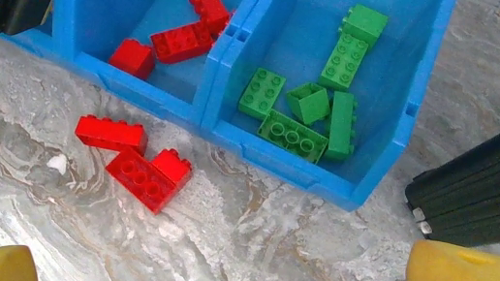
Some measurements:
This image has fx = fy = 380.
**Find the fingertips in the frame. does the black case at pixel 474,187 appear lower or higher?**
Higher

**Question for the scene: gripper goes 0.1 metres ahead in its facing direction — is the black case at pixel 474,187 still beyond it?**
Yes

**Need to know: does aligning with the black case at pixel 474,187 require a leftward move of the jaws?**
No

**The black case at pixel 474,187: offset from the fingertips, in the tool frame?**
Right by 0.177 metres, down by 0.082 metres, forward by 0.145 metres

